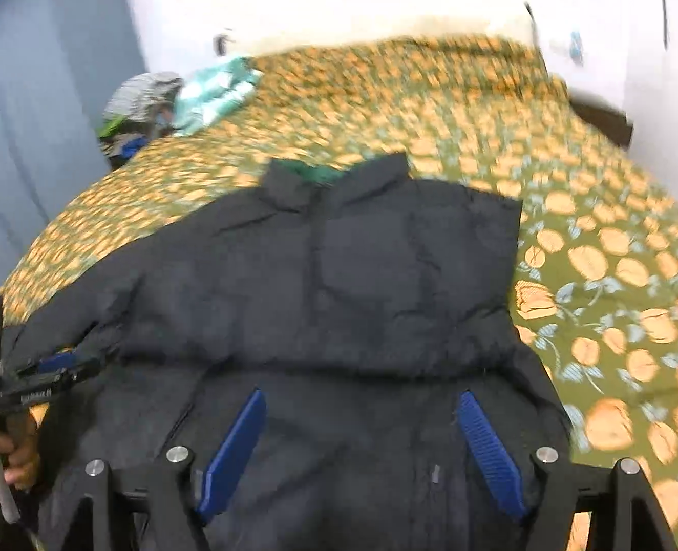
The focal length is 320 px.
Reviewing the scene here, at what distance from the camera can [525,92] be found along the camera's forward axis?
864 mm

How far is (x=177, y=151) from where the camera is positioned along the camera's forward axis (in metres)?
0.998

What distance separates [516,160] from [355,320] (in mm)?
460

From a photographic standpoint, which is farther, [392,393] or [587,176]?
[587,176]

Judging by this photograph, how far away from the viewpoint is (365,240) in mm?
342

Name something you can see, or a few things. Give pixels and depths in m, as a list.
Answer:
- flower-print bed (623, 268): 0.259 m

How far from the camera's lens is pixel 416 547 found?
11.9cm

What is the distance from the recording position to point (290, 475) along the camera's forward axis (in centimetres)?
16.4

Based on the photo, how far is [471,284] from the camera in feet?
0.872

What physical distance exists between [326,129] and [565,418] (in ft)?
2.762

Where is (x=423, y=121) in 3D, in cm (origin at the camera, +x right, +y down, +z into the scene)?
(21.4, -41.2, 73.8)

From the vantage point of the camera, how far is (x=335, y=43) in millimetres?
1284

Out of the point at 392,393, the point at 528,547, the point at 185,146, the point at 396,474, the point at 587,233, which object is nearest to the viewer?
the point at 528,547

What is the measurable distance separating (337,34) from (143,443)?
5.685 feet

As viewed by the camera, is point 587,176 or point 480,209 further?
point 587,176

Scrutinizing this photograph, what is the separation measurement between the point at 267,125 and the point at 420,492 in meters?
1.058

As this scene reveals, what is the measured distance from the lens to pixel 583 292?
0.860 ft

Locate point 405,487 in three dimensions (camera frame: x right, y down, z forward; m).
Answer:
(0.037, 0.121, 0.148)
